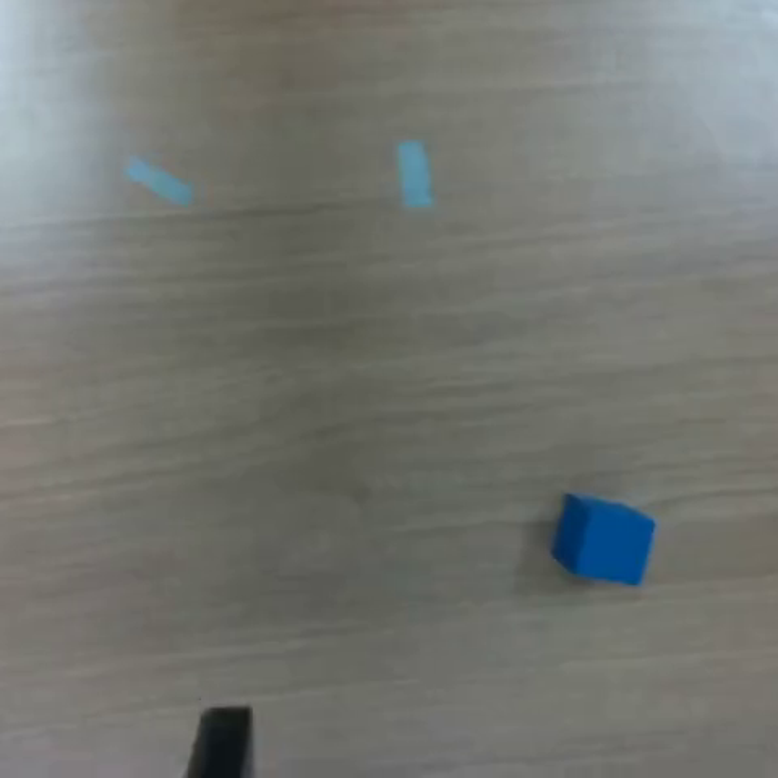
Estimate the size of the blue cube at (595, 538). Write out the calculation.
Actual size ≈ 3.3 cm
Edge pixels: (558, 530), (648, 551)
Apparent size = √((648 − 558)² + (551 − 530)²) = 92 px
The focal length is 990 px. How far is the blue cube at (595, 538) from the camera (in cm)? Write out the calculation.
Depth = focal length × actual size / apparent size = 990 × 3.3 / 92 = 35.5 cm
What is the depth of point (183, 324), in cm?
36.1
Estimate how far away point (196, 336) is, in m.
0.36
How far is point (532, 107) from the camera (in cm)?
36.3
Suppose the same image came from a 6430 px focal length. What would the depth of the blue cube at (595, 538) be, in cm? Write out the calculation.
Depth = focal length × actual size / apparent size = 6430 × 3.3 / 92 = 230.6 cm
